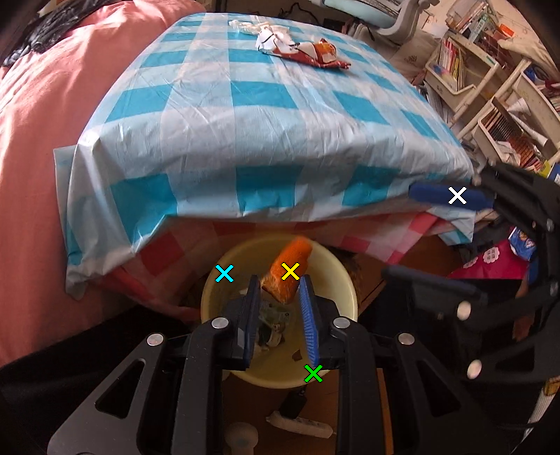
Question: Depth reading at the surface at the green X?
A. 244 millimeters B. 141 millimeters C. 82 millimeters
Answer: A

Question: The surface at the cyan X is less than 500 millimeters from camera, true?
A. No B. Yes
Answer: B

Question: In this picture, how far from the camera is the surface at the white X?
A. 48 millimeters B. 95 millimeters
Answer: B

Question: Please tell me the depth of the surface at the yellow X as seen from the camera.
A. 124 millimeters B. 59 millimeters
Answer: A

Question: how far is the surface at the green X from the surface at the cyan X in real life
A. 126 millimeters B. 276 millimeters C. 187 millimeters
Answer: C

